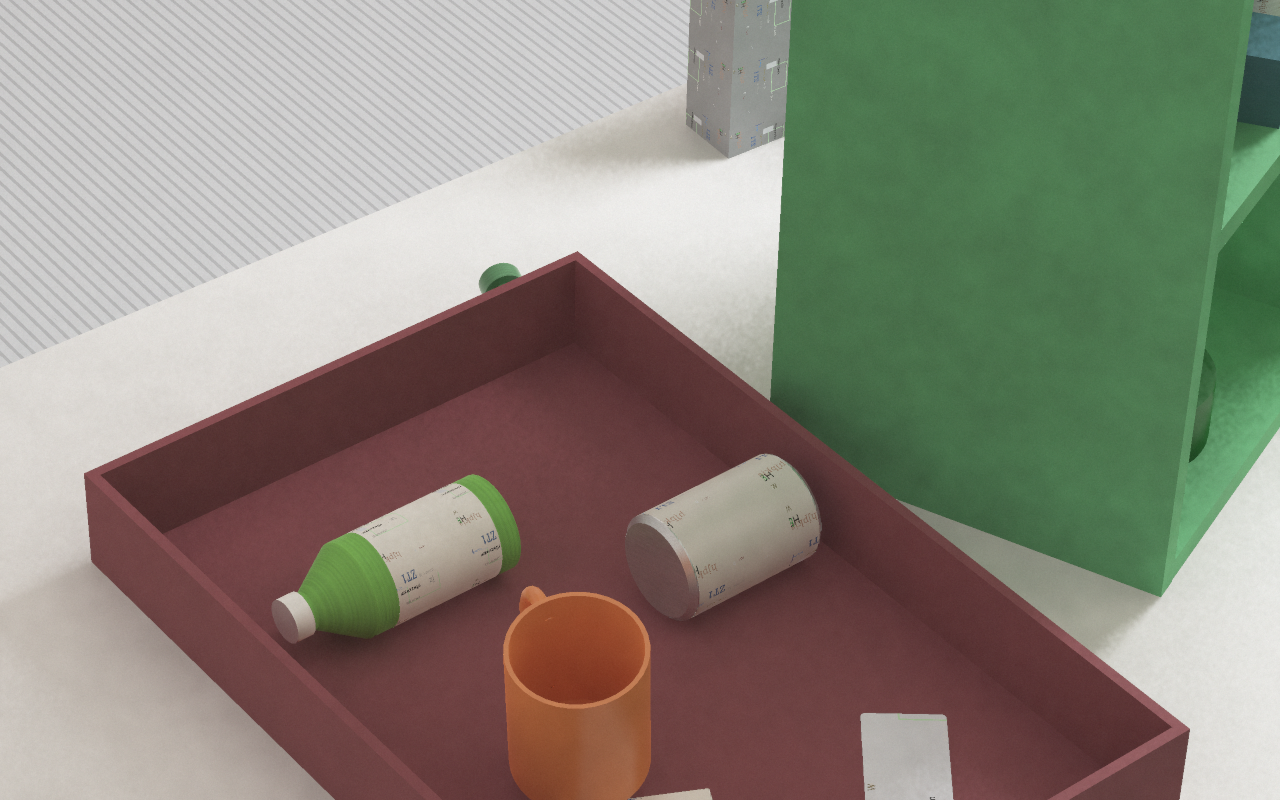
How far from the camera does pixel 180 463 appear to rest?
2559mm

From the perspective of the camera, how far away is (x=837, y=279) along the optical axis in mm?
2550

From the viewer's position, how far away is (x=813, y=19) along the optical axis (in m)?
2.44

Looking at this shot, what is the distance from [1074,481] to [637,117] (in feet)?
1.91

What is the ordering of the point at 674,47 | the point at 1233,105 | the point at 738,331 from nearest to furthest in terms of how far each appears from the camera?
the point at 1233,105, the point at 738,331, the point at 674,47

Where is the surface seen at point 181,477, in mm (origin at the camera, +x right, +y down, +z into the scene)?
(-300, 51, 2567)

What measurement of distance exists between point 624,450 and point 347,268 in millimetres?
285

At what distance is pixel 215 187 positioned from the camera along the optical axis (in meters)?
4.35

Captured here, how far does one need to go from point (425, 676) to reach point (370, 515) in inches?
6.36

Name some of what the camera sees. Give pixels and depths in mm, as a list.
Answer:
- mug [577, 669]: 2387 mm

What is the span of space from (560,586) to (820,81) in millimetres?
371

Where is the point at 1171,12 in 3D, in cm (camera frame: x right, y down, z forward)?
(31.1, -22.7, 230.2)

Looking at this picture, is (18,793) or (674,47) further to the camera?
(674,47)

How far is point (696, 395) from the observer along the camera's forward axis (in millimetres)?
2648

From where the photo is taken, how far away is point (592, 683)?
94.33 inches

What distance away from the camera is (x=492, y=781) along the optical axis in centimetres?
240.9

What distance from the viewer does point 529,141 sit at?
174.48 inches

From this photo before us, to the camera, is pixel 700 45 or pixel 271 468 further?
pixel 700 45
